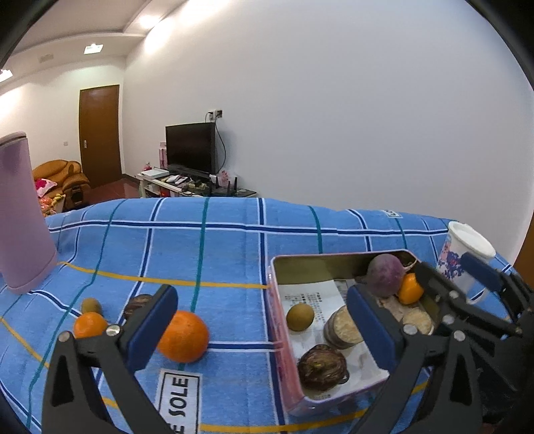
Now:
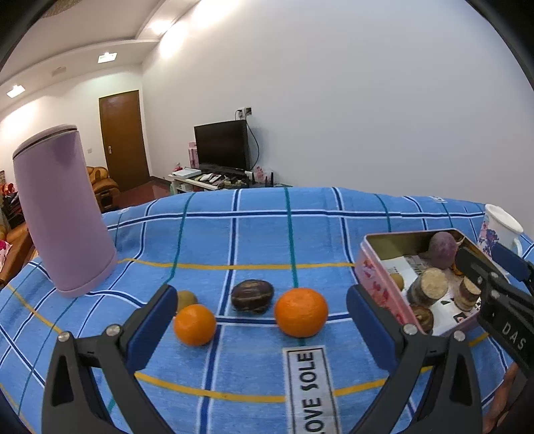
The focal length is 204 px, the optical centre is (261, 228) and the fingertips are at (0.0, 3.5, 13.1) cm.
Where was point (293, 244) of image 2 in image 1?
[202, 260]
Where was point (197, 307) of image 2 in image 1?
[94, 315]
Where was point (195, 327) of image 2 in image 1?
[88, 332]
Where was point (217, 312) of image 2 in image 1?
[116, 322]
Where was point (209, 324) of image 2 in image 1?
[100, 332]
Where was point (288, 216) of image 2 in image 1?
[202, 229]
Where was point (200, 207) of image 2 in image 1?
[124, 216]
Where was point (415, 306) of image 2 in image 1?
[322, 350]
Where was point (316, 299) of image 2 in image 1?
[194, 325]
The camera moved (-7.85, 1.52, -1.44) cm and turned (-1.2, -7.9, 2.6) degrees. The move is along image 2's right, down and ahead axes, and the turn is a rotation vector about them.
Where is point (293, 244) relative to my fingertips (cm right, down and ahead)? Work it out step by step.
In image 1: (202, 260)
Lens distortion: small
Without the rotation = (202, 260) rotated by (1.2, 7.9, -2.6) degrees = (233, 257)
Disparity in x = 233 - 293 = -60 px
Pixels from centre = 233 - 261 = -28 px
Depth = (focal length · move right - pixels from centre · move ahead) / disparity = (204 · (-7.85) - (-28) · (-1.44)) / (-60) = (-1601.4 - 40.32) / (-60) = -1641.72 / (-60) = 27.4 cm
Right of the camera = (x - centre x) · depth / focal length = (293 - 261) · 27.4 / 204 = 4.3 cm
Down from the camera = (y - centre y) · depth / focal length = (244 - 228) · 27.4 / 204 = 2.1 cm
Offset = (right, down, depth) - fingertips = (4.3, 2.1, 27.4) - (0.0, 3.5, 13.1) = (4.3, -1.4, 14.3) cm
Between the fingers? no
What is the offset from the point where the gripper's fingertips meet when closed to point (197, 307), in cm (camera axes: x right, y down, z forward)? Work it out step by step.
In image 1: (94, 315)
Lens distortion: too large to triangulate
Depth by eye ≈ 16.4 cm
Right of the camera ≈ -5.6 cm
Down from the camera ≈ 7.0 cm
Offset = (right, down, depth) - fingertips = (-5.6, 7.0, 16.4) - (0.0, 3.5, 13.1) = (-5.6, 3.5, 3.3) cm
Between the fingers? no
